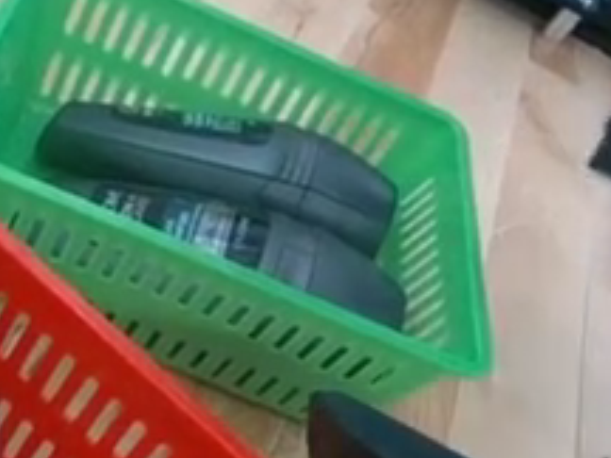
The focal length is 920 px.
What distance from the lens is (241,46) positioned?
303mm

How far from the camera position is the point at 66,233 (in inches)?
8.70

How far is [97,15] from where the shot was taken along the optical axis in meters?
0.29

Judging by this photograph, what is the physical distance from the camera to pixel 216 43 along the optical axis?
0.30m

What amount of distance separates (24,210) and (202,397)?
0.08 metres

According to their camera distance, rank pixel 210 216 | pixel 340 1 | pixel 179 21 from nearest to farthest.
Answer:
pixel 210 216
pixel 179 21
pixel 340 1

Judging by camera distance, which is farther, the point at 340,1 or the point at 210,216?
the point at 340,1

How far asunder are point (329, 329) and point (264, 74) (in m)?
0.10

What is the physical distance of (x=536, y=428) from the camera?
1.085 feet

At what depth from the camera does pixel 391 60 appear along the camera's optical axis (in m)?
0.46

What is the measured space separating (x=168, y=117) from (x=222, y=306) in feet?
0.27

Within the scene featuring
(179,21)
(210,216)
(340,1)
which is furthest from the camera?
(340,1)

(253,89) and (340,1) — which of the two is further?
(340,1)

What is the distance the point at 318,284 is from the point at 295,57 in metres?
0.09

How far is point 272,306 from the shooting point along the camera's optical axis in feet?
0.77

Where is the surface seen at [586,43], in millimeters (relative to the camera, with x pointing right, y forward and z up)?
(155, 579, 105)

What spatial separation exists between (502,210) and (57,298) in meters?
0.26

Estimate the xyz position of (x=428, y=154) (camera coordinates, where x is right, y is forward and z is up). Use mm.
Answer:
(38, 318, 24)

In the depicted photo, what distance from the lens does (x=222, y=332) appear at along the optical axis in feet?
0.80

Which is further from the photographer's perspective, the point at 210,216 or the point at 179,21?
the point at 179,21

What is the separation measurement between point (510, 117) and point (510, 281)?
0.12 meters

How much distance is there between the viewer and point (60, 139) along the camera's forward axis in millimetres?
282

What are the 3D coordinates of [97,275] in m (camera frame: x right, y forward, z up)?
(-0.053, 0.232, -0.012)
